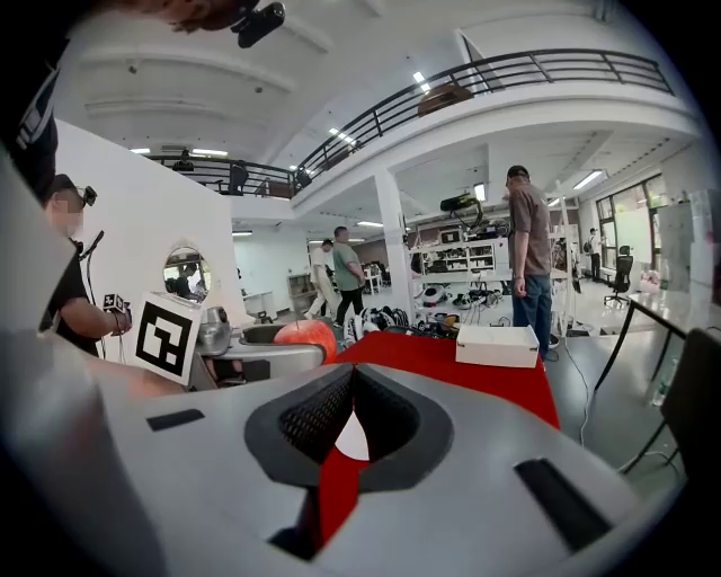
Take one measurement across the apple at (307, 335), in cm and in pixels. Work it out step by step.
Real span ≈ 6.9 cm
Opposite edges: (285, 326), (336, 348)
Apparent span = √((336 - 285)² + (348 - 326)²) = 56 px
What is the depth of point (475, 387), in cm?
35.5
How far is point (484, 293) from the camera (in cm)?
185.4
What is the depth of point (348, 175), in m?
2.482
